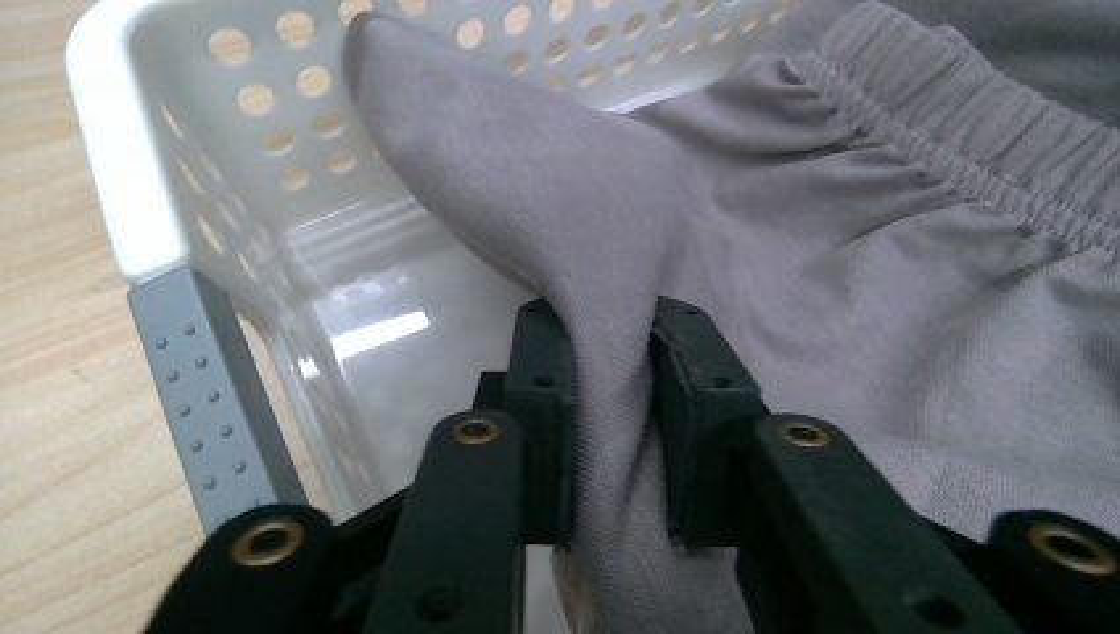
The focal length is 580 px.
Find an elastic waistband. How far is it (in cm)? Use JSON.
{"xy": [1028, 157], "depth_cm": 15.6}
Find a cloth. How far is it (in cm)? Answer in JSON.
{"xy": [865, 199], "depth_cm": 16.9}
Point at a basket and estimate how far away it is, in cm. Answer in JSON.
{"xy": [270, 225], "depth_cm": 17.9}
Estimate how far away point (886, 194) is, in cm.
16.7
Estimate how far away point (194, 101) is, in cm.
13.5
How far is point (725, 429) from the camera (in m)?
0.076
